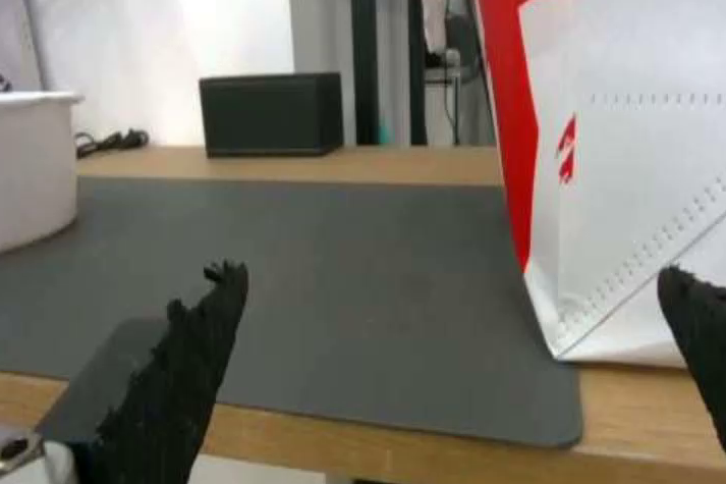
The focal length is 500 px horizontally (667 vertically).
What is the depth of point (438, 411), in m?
0.231
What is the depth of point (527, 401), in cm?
23.1
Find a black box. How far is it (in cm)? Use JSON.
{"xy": [257, 114], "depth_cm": 78.2}
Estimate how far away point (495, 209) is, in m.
0.507
